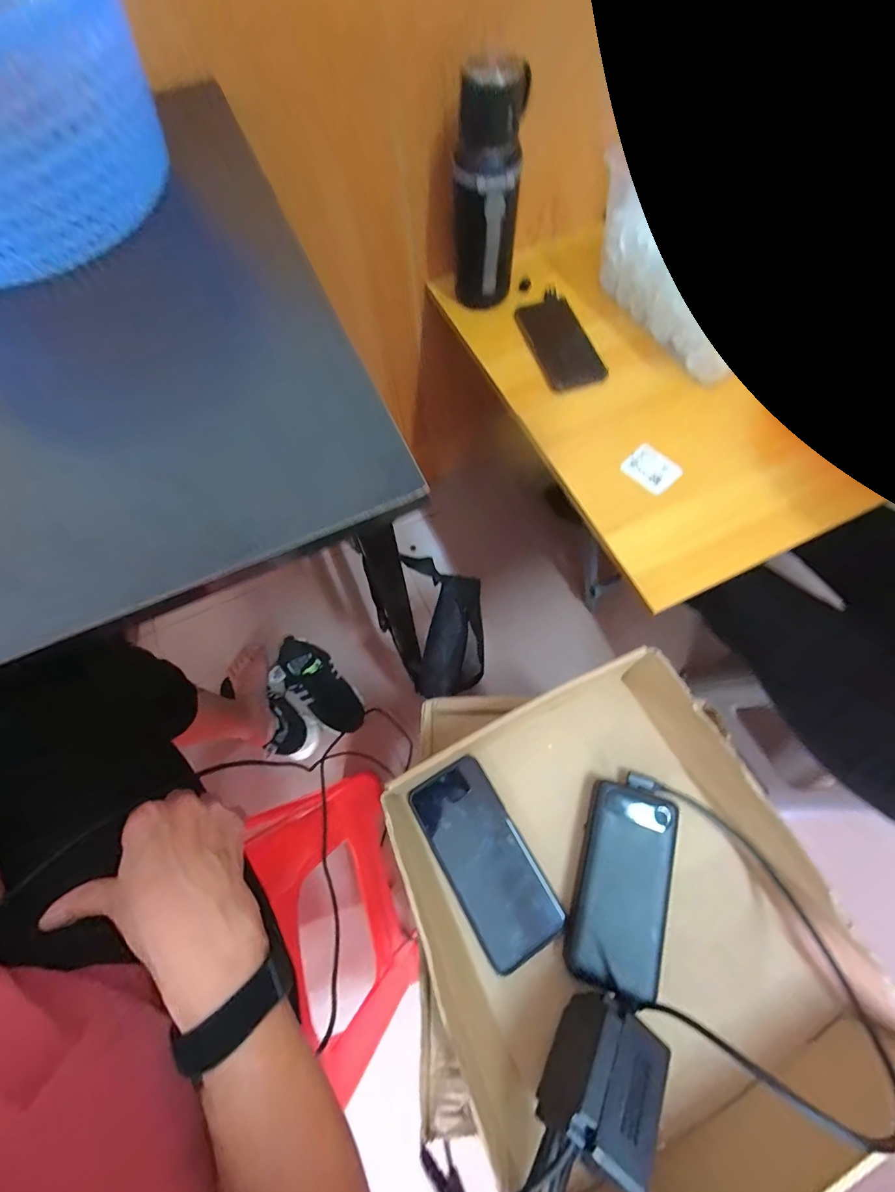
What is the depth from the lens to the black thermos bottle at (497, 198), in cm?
52.4
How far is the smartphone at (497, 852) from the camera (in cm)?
39.0
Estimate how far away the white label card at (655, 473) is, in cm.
51.4
